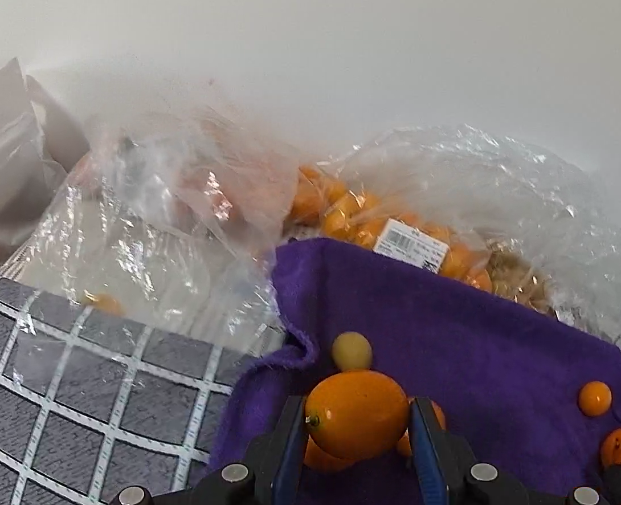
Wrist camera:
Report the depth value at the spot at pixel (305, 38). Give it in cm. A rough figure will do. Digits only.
31
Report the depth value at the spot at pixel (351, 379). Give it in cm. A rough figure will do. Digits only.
11
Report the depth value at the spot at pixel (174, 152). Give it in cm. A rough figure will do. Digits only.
23
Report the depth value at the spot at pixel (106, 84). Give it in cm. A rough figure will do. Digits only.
35
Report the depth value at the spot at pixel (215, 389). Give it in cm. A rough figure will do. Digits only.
17
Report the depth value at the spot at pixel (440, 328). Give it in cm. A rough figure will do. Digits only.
24
